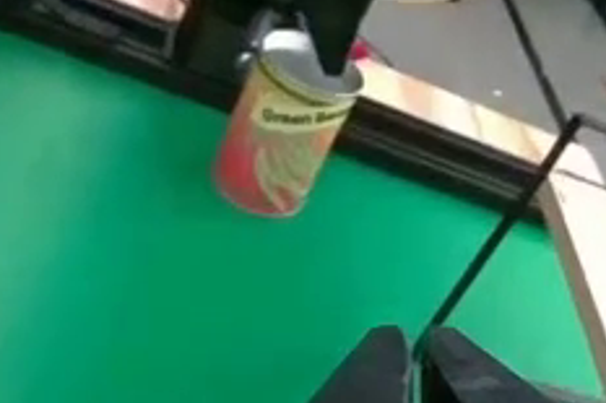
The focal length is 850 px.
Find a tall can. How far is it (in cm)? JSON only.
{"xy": [295, 102], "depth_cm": 48.6}
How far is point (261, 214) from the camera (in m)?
0.537
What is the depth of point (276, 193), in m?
0.528
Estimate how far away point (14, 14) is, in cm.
56.9
